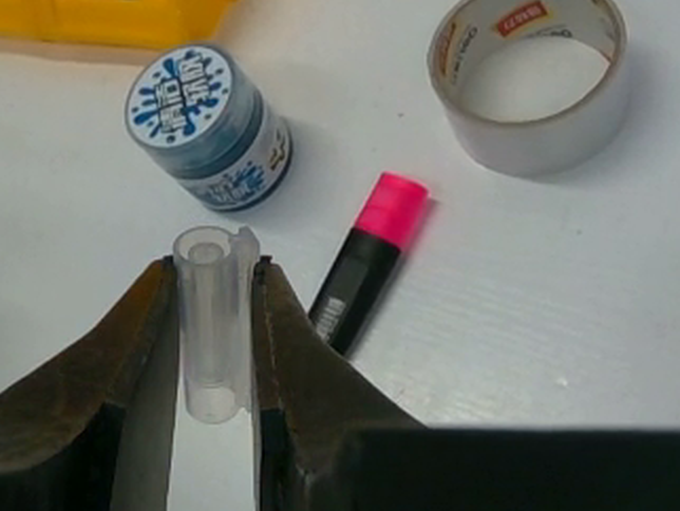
Prompt: Is it pixel (x=480, y=303) or pixel (x=49, y=134) that's closer to the camera?
Response: Pixel (x=480, y=303).

Prompt: Is it pixel (x=144, y=256) or pixel (x=446, y=360) that's closer to the camera?
Response: Pixel (x=446, y=360).

Prompt: Is it pixel (x=467, y=284) or pixel (x=191, y=341) that's closer to the camera?
Response: Pixel (x=191, y=341).

Prompt: What's the depth to pixel (x=300, y=311)?
Response: Roughly 12.0 cm.

Prompt: How far does pixel (x=300, y=311) sit from pixel (x=49, y=134)?
Response: Roughly 44.6 cm.

